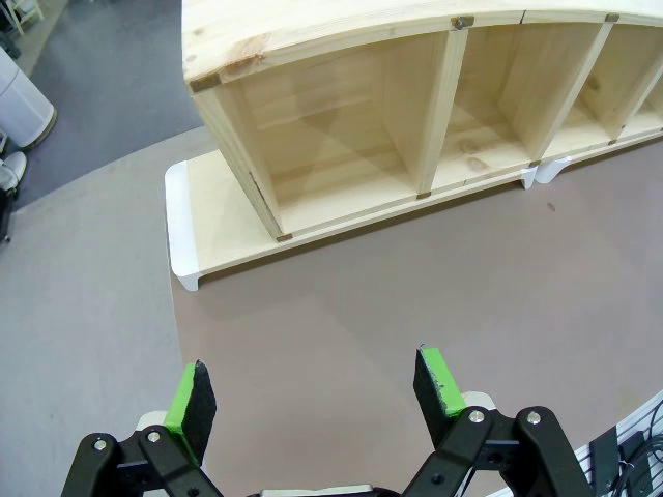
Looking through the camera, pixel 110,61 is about 200.2 centimeters away.
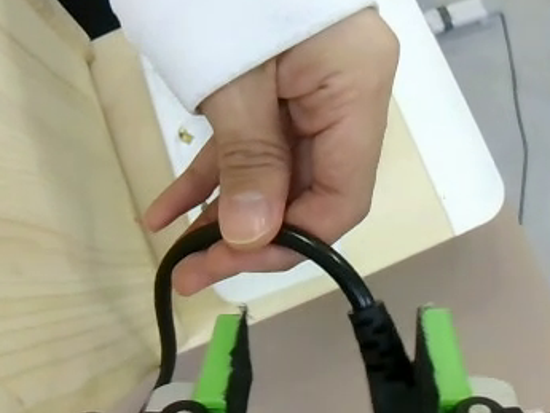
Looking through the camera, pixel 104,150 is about 30.8 centimeters away.
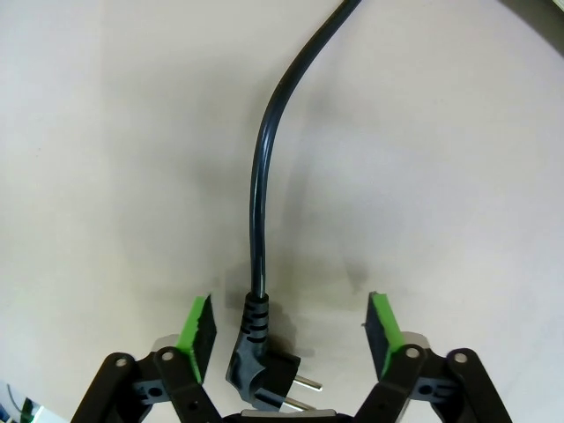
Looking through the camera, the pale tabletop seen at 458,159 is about 14.3 centimeters away.
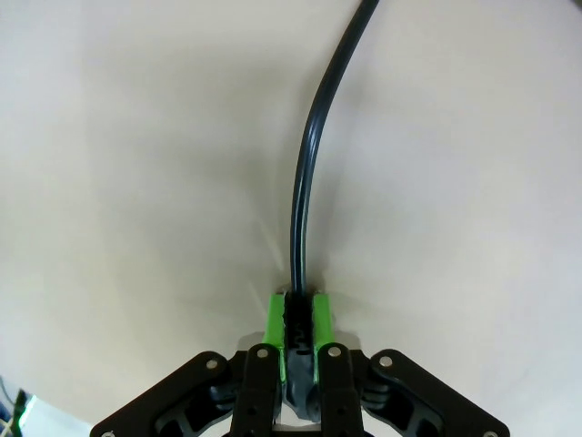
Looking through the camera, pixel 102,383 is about 17.7 centimeters away.
